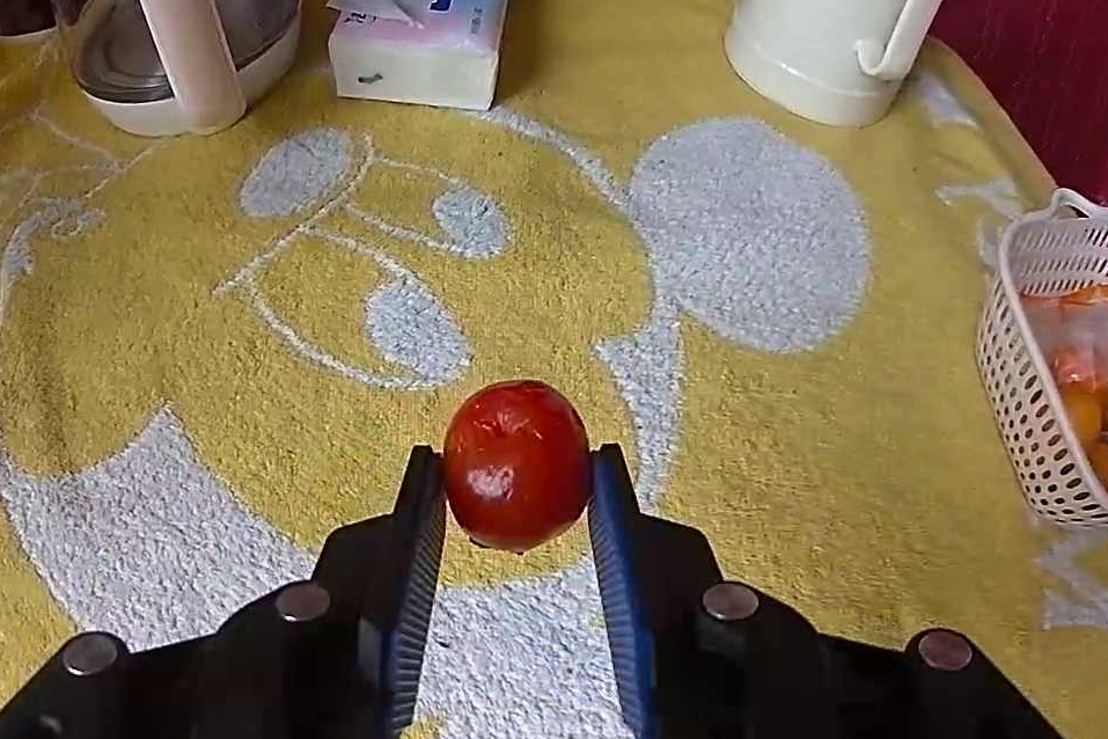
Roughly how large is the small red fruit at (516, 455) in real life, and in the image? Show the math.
Physical size ≈ 2.9 cm
Edge pixels: (516, 381), (516, 551)
Size in pixels = 551 - 381 = 170 px
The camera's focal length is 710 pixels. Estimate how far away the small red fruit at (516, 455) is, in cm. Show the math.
Distance = focal length × physical size / size in pixels = 710 × 2.9 / 170 = 12.1 cm
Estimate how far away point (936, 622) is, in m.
0.233
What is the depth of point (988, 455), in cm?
27.9
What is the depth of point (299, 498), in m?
0.258
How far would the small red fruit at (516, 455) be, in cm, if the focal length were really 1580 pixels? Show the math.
Distance = focal length × physical size / size in pixels = 1580 × 2.9 / 170 = 27.0 cm
